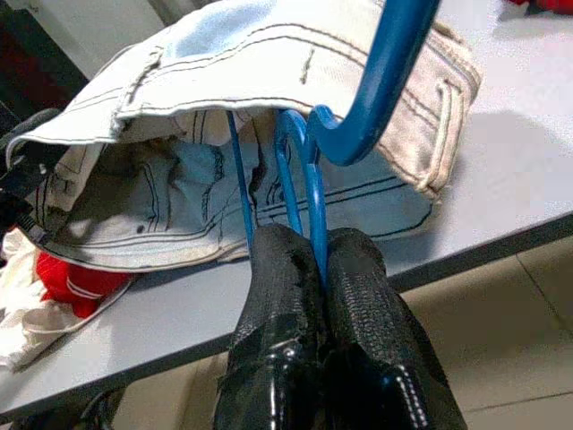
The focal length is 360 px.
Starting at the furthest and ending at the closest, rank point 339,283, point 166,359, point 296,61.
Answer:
point 166,359, point 296,61, point 339,283

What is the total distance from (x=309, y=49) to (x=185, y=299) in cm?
20.5

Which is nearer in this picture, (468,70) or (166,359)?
(468,70)

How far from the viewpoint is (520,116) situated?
0.231 m

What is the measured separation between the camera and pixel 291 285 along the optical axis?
67 millimetres

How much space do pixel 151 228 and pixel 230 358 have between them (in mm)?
279

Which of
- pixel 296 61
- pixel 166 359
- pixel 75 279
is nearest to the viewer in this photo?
pixel 296 61

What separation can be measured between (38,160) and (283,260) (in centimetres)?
26.4

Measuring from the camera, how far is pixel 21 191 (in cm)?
26.5

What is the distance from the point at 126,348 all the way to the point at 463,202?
258 millimetres

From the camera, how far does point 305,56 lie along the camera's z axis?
138 mm

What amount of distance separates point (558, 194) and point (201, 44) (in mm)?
195

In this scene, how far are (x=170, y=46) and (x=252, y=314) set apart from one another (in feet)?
0.610

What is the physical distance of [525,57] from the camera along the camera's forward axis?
27.6 centimetres

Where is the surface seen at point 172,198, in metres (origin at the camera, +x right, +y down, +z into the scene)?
(-0.103, -0.012, 0.322)

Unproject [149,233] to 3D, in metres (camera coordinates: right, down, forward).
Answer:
(-0.121, 0.019, 0.316)

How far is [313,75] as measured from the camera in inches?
5.19

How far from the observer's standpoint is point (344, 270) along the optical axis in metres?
0.074

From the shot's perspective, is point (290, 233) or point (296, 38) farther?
point (296, 38)

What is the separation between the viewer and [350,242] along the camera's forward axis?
8.5 cm

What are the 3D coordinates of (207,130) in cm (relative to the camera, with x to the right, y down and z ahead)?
(-5.4, -5.5, 24.3)

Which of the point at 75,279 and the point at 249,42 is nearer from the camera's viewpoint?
the point at 249,42

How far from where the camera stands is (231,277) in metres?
0.262
